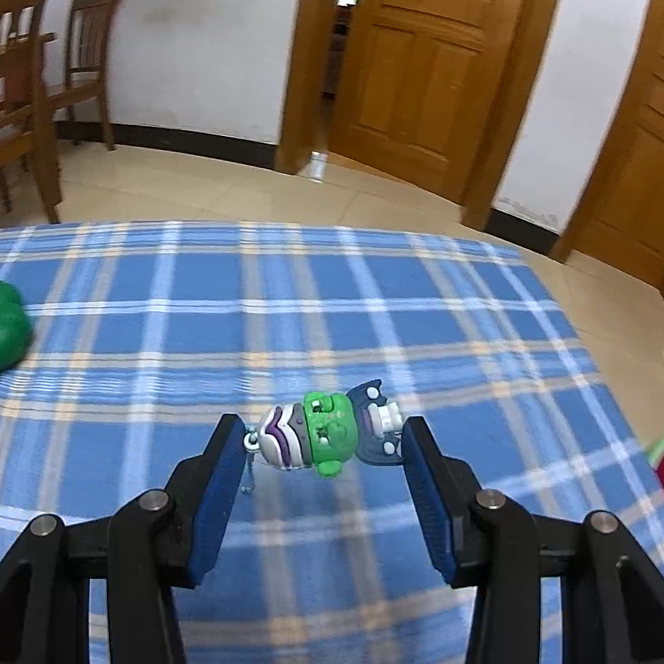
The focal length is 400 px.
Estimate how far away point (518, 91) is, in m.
1.208
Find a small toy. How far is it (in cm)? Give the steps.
Pixel: (323, 430)
Opposite edges: (312, 391), (328, 476)
Size in pixels = √((328 − 312)² + (476 − 391)²) = 86 px
Actual size ≈ 2.7 cm
Distance = focal length × actual size ÷ size in pixels = 400 × 2.7 ÷ 86 = 12.6 cm
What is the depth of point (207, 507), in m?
0.077
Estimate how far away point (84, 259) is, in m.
0.275
